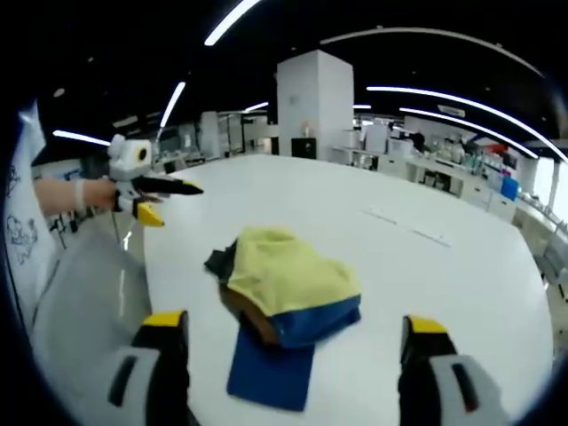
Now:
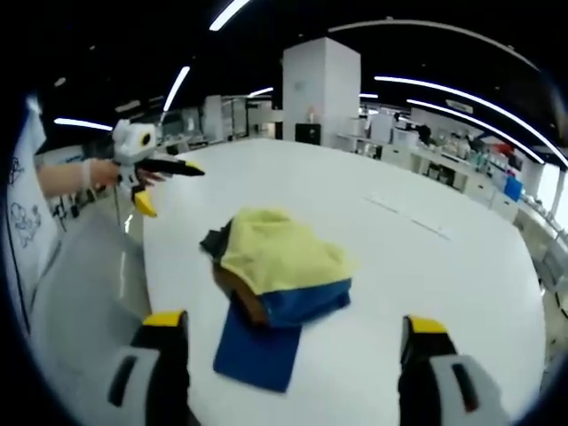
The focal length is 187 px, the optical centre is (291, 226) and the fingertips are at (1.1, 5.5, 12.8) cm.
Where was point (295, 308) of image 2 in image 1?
[307, 328]
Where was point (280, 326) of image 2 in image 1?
[293, 346]
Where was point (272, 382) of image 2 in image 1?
[287, 401]
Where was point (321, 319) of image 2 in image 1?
[332, 336]
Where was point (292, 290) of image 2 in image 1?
[303, 310]
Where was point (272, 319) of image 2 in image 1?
[284, 339]
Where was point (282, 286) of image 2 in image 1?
[293, 306]
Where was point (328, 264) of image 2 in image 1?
[337, 281]
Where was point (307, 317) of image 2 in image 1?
[319, 335]
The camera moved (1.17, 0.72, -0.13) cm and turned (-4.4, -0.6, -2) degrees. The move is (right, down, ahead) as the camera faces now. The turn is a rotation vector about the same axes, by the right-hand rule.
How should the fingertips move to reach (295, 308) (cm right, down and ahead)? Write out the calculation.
Match in image 1: (307, 328)
Lens distortion: too large to triangulate
Depth ≈ 20.0 cm
Right of the camera ≈ 0.5 cm
Down from the camera ≈ 9.4 cm
From the fingertips = (right, down, depth) − fingertips = (0.5, 9.4, 20.0) − (1.1, 5.5, 12.8) = (-0.6, 3.9, 7.2) cm
Between the fingers? no
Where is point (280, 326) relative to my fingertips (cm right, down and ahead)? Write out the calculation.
Match in image 1: (293, 346)
Lens distortion: too large to triangulate
Depth ≈ 19.2 cm
Right of the camera ≈ -1.4 cm
Down from the camera ≈ 11.4 cm
From the fingertips = (right, down, depth) − fingertips = (-1.4, 11.4, 19.2) − (1.1, 5.5, 12.8) = (-2.5, 5.9, 6.4) cm
Between the fingers? no
